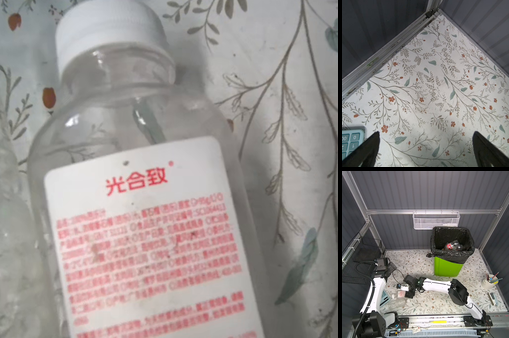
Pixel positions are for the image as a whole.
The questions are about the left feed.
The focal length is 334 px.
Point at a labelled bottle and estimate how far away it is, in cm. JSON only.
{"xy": [158, 284], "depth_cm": 9.1}
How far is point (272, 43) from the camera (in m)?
0.15
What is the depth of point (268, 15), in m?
0.15
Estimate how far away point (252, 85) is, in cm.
15.0
